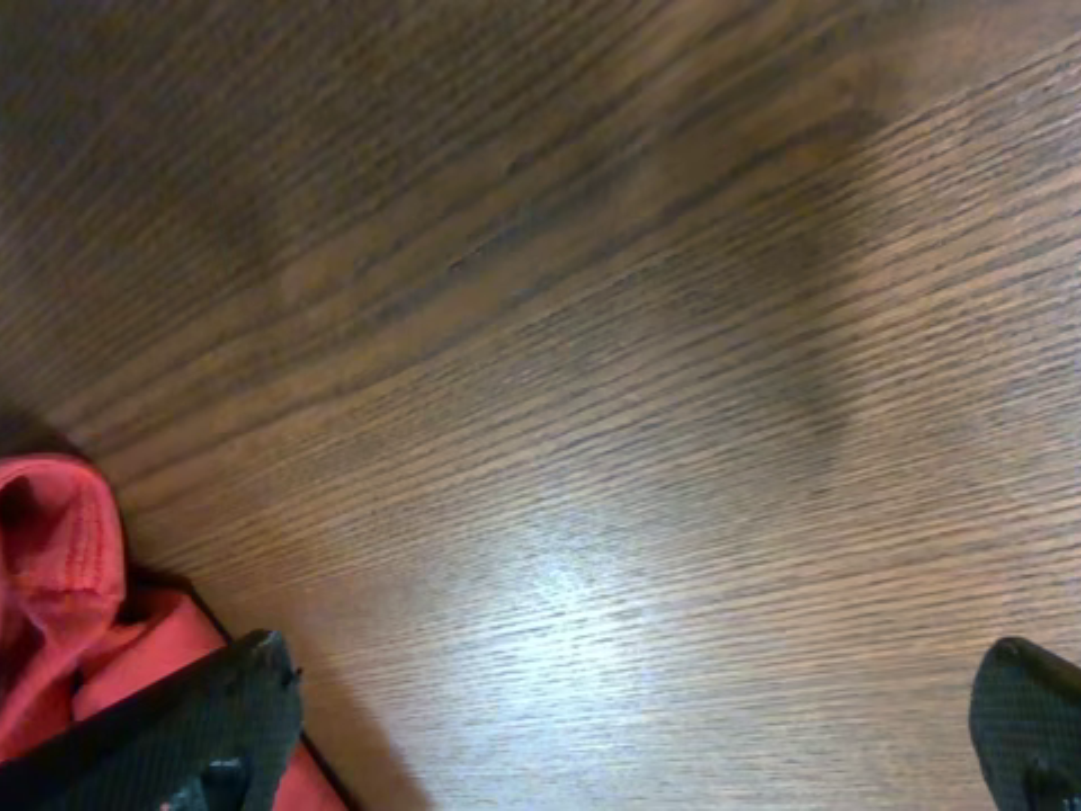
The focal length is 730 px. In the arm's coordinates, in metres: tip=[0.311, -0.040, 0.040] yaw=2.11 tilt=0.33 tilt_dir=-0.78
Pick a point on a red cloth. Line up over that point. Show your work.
Red cloth: pixel (23, 566)
Where the gripper would land: (721, 462)
Gap right in the picture ≈ -0.190 m
Gap up in the picture ≈ -0.062 m
Picture right, in the arm's axes = (cos(yaw), sin(yaw)) = (cos(2.11), sin(2.11)) = (-0.513, 0.858)
Picture up, in the arm's axes = (-sin(yaw), cos(yaw)) = (-0.858, -0.513)
Move = gap right * picture right + gap up * picture up = -0.190 * (-0.513, 0.858) + (-0.062) * (-0.858, -0.513) = (0.151, -0.131) m
Target = tip + move = (0.311, -0.040) + (0.151, -0.131) = (0.462, -0.171) m
Distance to move = sqrt(0.151^2 + (-0.131)^2) = 0.200 m
Already lined up (within 0.02 m)? 0.200 >= 0.02, so no
